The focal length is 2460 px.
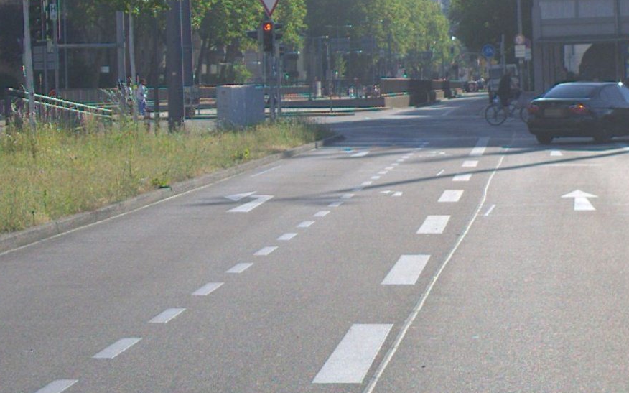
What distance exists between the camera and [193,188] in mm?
32391

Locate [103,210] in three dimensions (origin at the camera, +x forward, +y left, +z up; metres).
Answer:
(26.55, 2.28, -0.15)

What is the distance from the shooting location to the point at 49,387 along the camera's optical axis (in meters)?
12.5

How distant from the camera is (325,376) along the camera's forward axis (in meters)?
12.9

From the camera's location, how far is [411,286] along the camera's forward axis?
18421mm

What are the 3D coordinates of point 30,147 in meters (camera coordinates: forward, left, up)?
(37.80, 4.37, 0.74)

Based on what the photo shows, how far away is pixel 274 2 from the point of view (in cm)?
6799

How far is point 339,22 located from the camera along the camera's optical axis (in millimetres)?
67805

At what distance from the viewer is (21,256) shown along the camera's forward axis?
2154 cm

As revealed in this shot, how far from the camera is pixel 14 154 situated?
3538 centimetres

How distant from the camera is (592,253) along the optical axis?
21.6 m

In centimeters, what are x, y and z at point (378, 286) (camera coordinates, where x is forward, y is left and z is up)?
(1838, -48, -66)
